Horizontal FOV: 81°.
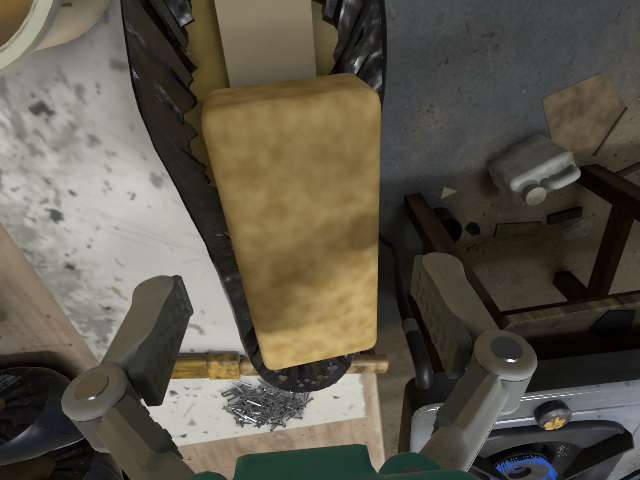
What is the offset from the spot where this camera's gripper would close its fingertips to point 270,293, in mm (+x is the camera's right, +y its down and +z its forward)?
(-11, 6, 13)

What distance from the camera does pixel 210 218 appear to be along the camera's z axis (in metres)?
0.15

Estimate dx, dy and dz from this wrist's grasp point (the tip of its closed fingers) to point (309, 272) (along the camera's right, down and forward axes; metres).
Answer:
(0.002, -0.002, 0.011)

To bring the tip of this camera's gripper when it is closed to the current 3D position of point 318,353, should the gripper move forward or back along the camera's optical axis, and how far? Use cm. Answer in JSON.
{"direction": "forward", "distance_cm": 3.7}

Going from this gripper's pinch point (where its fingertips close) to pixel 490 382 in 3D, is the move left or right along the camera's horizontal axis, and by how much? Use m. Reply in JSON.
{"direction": "right", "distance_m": 0.042}

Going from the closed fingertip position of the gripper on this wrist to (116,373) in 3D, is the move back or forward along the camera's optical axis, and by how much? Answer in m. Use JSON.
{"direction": "back", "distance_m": 0.035}

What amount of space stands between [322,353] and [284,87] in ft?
0.34

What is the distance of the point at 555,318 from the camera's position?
468 mm

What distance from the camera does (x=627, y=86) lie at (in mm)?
735

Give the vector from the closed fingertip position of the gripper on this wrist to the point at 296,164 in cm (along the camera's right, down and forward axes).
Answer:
(-0.1, -3.5, -1.2)

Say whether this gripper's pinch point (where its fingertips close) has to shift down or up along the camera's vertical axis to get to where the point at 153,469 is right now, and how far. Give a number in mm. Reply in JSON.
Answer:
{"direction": "down", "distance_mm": 30}

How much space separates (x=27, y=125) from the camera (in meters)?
0.21

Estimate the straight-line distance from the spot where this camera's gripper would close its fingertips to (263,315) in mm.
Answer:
28

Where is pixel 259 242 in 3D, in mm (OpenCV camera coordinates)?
(-19, 1, 119)

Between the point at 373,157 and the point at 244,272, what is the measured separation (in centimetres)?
5.6

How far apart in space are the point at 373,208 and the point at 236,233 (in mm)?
44

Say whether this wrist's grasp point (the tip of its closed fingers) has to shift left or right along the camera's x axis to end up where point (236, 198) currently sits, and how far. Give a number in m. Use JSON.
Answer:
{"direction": "left", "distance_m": 0.018}

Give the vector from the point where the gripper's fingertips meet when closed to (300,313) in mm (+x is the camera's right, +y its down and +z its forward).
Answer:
(-1, 14, 22)

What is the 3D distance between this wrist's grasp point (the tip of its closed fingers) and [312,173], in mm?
34

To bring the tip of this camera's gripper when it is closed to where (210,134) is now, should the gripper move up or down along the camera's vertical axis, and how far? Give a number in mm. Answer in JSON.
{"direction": "up", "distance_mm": 41}
